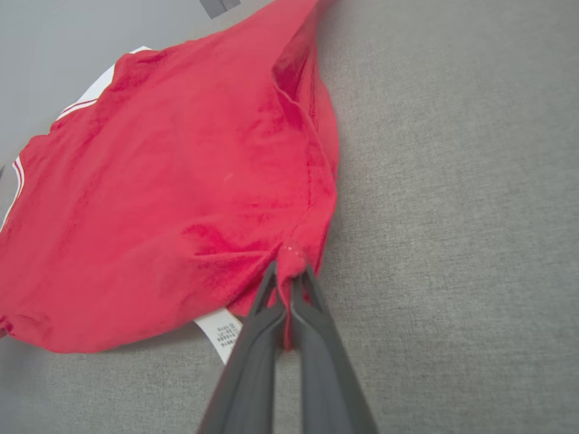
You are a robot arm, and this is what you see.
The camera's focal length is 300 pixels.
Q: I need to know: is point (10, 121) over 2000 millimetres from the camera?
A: No.
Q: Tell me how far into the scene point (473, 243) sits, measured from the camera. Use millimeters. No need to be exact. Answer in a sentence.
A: That's 129 millimetres.
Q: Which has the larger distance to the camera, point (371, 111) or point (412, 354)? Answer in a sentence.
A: Point (371, 111) is the farther one.
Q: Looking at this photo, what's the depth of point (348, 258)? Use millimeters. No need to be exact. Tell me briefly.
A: Around 147 millimetres.
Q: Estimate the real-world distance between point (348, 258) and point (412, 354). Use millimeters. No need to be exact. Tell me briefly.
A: ~51 millimetres
